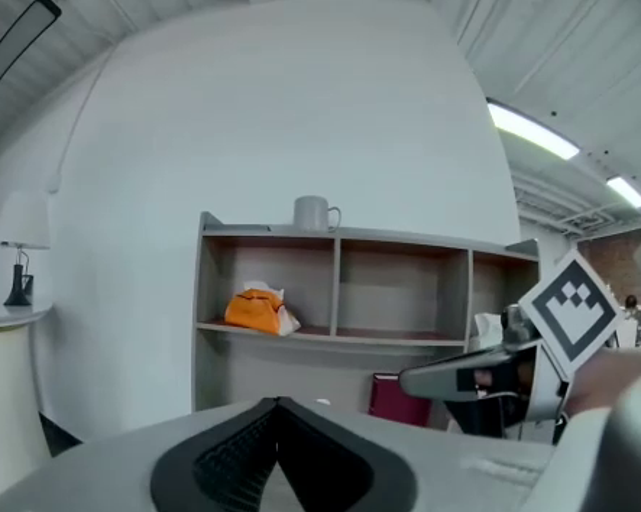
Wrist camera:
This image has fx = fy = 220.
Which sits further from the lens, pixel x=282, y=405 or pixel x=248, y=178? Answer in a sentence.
It would be pixel x=248, y=178.

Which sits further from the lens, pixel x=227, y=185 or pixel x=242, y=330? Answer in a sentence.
It would be pixel x=227, y=185.

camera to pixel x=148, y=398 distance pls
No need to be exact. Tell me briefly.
48 centimeters, roughly.

